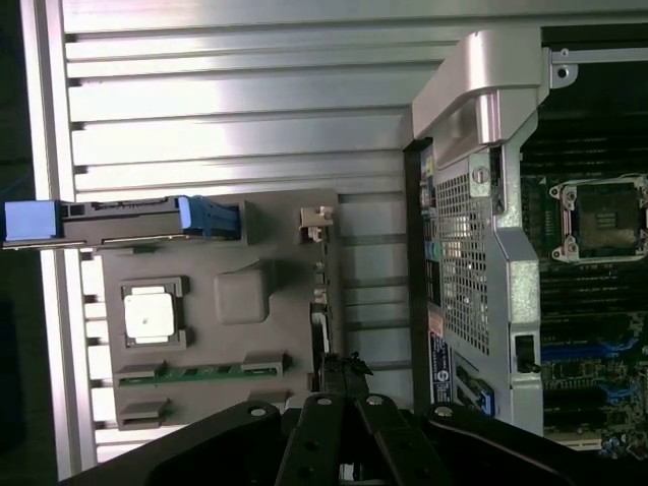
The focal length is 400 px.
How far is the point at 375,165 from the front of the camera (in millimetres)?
373

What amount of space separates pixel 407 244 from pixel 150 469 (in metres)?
0.31

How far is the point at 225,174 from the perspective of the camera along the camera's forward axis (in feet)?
1.22

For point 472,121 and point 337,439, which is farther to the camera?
point 472,121

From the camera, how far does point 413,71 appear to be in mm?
370

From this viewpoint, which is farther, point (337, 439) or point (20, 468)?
point (20, 468)

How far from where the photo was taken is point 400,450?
82mm

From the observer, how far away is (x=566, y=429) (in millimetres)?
360

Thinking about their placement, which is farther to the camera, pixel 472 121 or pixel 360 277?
pixel 360 277

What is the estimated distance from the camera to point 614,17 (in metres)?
0.37

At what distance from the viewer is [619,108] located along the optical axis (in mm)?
324

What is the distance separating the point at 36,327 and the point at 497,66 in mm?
1444

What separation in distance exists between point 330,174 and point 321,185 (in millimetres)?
13

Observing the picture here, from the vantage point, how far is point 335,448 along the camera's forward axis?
0.272 ft

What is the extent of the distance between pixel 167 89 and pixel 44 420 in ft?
4.30

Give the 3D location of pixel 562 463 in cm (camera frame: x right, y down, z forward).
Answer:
(4.8, 4.5, 8.0)

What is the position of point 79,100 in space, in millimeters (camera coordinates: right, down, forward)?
(-223, -131, 364)

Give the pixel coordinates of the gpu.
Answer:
(325,329)
